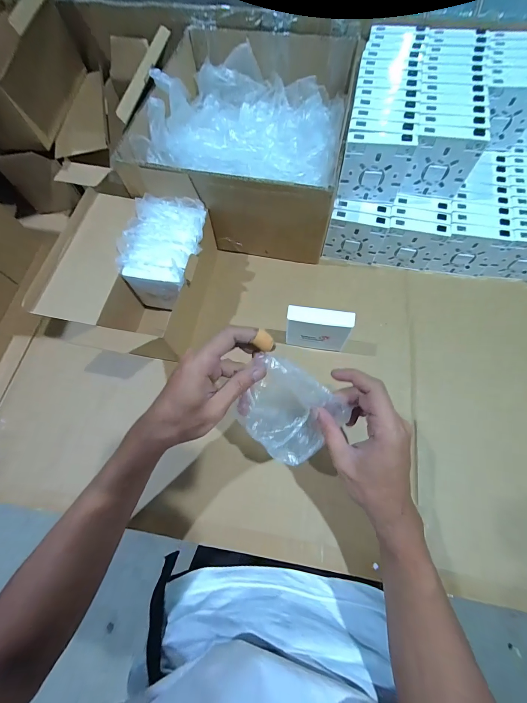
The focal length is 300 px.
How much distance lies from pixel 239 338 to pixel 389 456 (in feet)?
0.555

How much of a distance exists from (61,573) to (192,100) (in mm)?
728

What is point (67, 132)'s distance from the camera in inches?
20.12

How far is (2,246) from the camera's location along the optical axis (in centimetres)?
47.7

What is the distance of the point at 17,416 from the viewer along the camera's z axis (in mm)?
429

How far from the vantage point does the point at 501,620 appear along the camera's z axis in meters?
0.924

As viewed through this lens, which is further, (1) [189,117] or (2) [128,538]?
(2) [128,538]

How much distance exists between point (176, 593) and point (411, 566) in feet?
1.052

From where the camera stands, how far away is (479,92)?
1.287ft

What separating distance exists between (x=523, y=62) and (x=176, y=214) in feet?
1.734

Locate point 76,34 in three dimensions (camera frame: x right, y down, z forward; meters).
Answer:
(-0.334, -0.567, 0.528)

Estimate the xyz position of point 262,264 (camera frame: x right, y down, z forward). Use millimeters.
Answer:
(-2, -153, 520)

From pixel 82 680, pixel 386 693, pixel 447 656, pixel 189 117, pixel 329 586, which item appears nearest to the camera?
pixel 447 656

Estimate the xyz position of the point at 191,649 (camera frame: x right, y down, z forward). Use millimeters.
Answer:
(-82, 339, 336)

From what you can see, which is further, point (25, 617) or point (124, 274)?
point (124, 274)

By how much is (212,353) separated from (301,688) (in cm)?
33.0

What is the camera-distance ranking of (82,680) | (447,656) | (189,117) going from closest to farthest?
(447,656) < (189,117) < (82,680)

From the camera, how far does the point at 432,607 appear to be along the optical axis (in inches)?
10.13

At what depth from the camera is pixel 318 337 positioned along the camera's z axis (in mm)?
418

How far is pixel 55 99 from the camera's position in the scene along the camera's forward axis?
0.482 meters

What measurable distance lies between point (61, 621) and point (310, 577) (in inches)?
11.25

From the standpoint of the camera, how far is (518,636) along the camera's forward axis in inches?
35.79

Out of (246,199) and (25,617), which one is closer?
(25,617)
